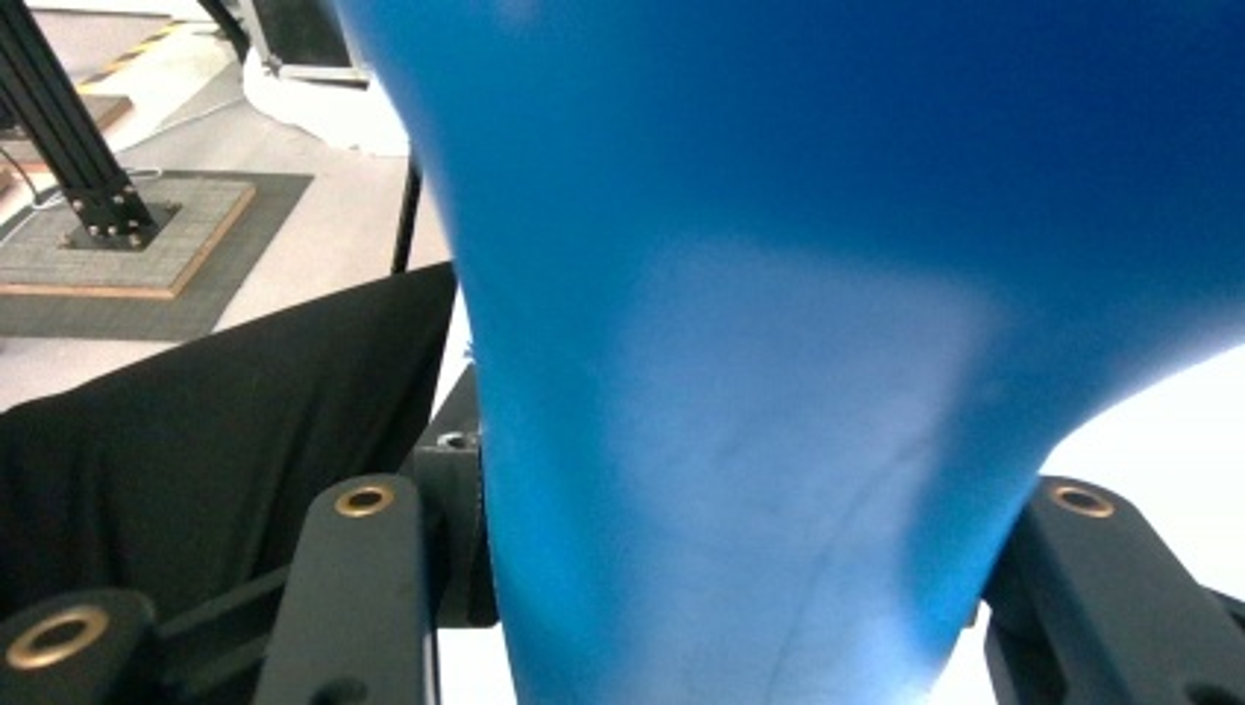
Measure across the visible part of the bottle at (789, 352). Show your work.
Physical size ≈ 5.7 cm
Opposite edges: (477, 352), (1217, 352)
Size in pixels = 1217 − 477 = 740 px
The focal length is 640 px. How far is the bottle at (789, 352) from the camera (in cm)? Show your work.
Depth = focal length × physical size / size in pixels = 640 × 5.7 / 740 = 4.9 cm
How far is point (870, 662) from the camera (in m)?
0.070
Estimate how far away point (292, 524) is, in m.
0.355
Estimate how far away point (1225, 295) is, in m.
0.042
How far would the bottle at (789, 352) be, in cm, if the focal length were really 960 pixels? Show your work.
Depth = focal length × physical size / size in pixels = 960 × 5.7 / 740 = 7.4 cm
